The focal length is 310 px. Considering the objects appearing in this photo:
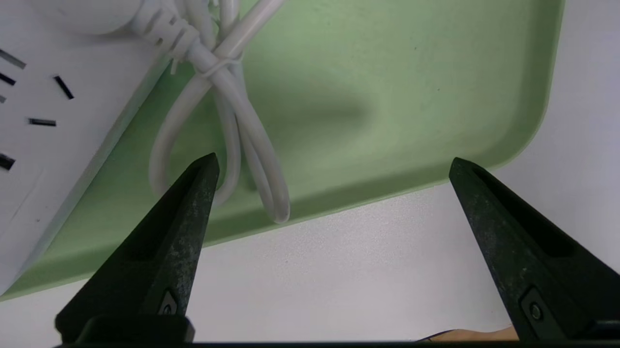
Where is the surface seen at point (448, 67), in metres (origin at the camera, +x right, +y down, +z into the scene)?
(0.073, -0.057, 0.162)

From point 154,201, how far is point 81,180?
0.04 meters

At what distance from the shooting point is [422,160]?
179mm

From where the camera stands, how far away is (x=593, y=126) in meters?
0.21

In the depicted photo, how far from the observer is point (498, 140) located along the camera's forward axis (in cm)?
18.8

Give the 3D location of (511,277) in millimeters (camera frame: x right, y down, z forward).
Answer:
(56, 28, 85)

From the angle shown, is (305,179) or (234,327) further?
(234,327)

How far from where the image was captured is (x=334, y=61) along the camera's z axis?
0.479 feet

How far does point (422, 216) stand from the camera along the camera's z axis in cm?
19.7

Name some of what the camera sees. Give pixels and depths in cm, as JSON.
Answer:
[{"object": "green tray", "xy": [411, 87], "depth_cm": 16.1}, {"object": "white power strip", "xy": [53, 115], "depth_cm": 10.1}]

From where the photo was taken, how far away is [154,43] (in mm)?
90

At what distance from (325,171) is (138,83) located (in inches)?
3.73

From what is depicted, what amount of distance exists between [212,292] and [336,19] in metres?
0.16

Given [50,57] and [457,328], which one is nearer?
[50,57]

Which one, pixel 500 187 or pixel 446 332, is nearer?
pixel 500 187

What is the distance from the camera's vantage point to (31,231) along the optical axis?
0.368 ft

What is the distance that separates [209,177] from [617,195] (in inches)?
12.07

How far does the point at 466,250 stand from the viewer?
21.9cm
